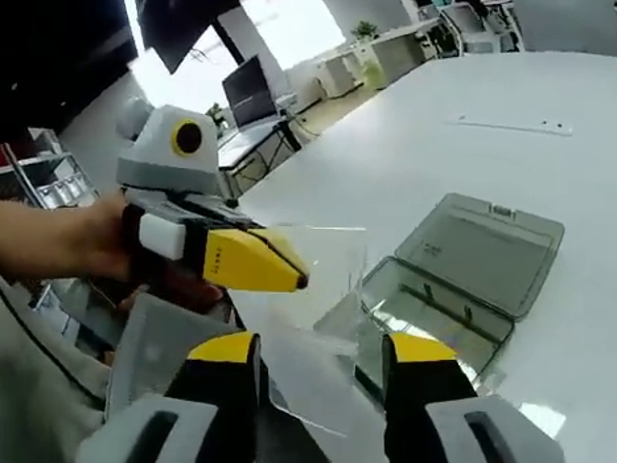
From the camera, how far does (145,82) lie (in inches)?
125.77

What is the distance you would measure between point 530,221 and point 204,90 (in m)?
4.297

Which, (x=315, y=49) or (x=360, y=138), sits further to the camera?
(x=315, y=49)

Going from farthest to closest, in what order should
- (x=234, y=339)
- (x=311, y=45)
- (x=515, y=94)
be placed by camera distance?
(x=311, y=45) → (x=515, y=94) → (x=234, y=339)

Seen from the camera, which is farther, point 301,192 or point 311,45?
point 311,45

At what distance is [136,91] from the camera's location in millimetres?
3192

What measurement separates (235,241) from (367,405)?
0.214m

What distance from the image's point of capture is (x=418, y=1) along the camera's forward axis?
3054 millimetres

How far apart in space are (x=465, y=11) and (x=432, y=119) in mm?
1753

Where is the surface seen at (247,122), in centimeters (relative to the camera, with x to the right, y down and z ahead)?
(-24.4, -43.1, 103.2)

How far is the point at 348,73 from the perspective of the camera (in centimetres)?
427.1

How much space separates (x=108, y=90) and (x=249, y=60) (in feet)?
12.640

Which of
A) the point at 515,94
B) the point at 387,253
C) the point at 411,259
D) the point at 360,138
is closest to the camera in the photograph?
the point at 411,259

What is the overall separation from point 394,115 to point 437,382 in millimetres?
771

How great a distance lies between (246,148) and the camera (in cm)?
83.6

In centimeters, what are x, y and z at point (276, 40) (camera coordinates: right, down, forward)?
(-56.4, -329.3, 399.0)

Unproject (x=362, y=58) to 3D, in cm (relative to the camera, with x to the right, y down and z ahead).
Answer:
(82.1, -259.1, 357.4)

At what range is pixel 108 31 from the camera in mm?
2121

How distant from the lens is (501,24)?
121.1 cm

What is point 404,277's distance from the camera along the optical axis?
296mm

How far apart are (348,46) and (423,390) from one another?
5446 millimetres

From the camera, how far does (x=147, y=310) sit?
301mm

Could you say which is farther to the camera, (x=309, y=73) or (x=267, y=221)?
(x=309, y=73)
